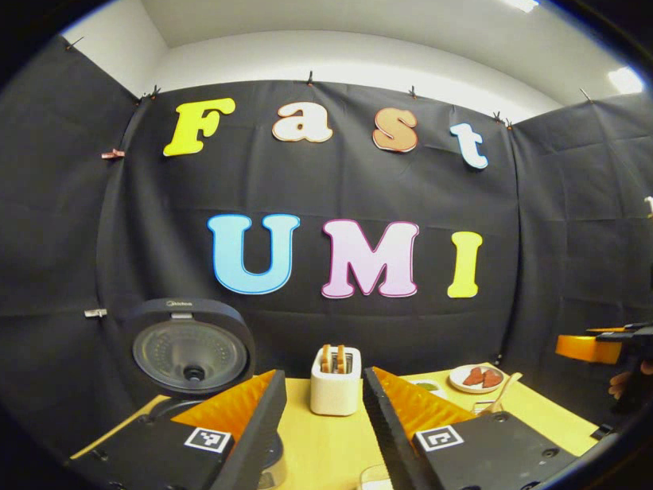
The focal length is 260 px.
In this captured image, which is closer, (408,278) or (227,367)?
(227,367)

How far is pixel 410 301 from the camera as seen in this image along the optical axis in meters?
0.90

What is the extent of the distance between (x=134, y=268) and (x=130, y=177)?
454 millimetres

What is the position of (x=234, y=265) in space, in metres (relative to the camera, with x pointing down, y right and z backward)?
(0.082, -0.339, -0.903)

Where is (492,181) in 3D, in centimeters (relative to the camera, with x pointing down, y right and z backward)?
(-33.0, 73.8, -94.4)

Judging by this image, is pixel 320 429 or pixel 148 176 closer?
pixel 320 429

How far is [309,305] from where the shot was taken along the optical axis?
895 millimetres

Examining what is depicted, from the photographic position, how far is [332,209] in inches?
36.95

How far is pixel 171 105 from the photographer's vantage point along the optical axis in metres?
0.95

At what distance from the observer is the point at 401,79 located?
39.48 inches

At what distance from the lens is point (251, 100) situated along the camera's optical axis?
0.99m

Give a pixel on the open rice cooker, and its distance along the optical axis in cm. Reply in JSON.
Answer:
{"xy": [188, 354], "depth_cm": 36.5}

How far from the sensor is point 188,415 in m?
0.08

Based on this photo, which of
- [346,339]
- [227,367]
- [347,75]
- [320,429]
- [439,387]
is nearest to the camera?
[227,367]

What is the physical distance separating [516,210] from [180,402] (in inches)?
55.69

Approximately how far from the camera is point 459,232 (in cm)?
91.9

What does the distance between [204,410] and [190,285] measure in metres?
0.93

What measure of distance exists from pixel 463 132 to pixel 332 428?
132.9 cm
